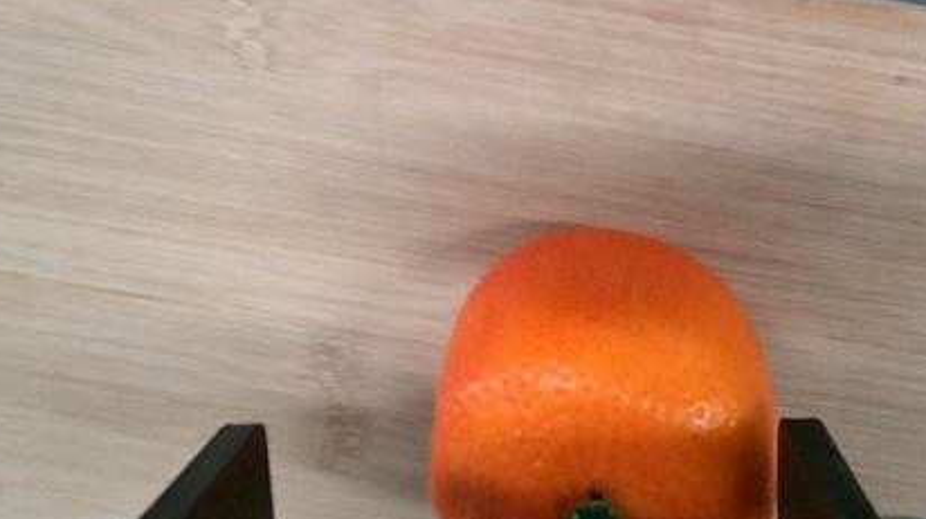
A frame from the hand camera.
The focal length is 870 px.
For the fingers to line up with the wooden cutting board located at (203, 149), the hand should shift 7.2 cm left.
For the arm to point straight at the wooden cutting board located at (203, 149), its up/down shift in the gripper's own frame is 6.0 cm up.
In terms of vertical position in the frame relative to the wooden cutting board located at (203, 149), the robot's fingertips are further down.
